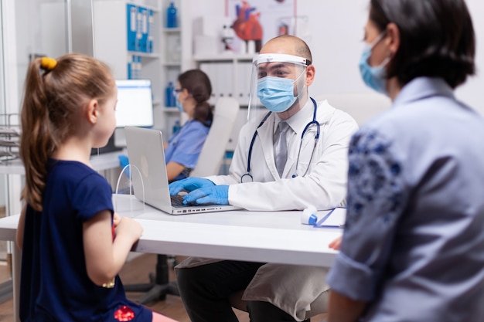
| the stethoscope seen at (x=315, y=141) depth from viewpoint (m) | 3.48 |
| the laptop seen at (x=155, y=173) end-to-end length (m) | 0.38 |
| the doctor's face shield seen at (x=276, y=83) - width (m) | 0.21 |
